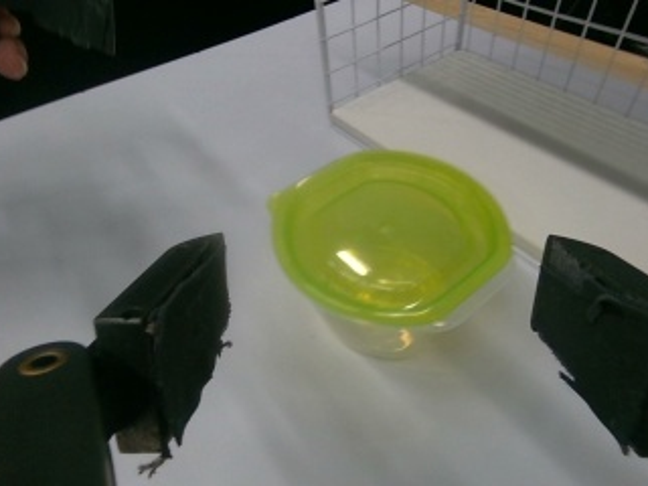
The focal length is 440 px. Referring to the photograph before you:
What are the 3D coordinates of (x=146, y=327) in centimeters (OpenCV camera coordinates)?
(-2.6, 1.2, 6.5)

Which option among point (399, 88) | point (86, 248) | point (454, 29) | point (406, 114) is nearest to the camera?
point (86, 248)

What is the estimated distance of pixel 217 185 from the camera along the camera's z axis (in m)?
0.328

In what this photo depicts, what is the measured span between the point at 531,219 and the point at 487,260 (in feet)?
0.317

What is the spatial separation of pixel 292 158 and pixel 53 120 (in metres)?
0.239

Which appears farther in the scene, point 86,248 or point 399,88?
point 399,88

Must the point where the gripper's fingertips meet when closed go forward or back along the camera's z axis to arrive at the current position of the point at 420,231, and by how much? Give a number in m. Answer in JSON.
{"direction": "forward", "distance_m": 0.089}

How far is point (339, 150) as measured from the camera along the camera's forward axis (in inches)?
13.50

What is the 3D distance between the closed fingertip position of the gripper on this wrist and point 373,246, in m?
0.086

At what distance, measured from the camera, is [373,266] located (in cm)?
19.0

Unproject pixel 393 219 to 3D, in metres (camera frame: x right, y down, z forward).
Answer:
(0.033, -0.011, 0.207)

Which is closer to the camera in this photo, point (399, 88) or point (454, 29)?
point (399, 88)

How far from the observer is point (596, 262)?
3.16 inches

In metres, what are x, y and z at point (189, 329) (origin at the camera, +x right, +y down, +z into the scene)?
(-0.023, 0.015, 0.076)

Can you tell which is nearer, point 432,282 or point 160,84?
point 432,282

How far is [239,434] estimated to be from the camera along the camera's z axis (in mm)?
205

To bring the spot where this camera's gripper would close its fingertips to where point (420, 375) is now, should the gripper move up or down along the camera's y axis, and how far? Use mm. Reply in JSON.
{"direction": "down", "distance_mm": 57}

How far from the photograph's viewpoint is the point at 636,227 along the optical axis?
0.804 ft

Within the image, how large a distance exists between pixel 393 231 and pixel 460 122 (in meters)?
0.167

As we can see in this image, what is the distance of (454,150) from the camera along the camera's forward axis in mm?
306

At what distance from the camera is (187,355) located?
0.076 m

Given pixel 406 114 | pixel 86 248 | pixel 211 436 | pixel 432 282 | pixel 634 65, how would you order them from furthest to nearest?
pixel 634 65
pixel 406 114
pixel 86 248
pixel 211 436
pixel 432 282

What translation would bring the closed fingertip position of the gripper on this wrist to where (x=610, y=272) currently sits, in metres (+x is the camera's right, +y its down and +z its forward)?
(0.039, -0.003, -0.036)

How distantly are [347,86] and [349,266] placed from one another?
26.9cm

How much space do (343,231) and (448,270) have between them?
5.0 cm

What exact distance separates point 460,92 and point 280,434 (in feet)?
0.957

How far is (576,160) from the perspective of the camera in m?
0.288
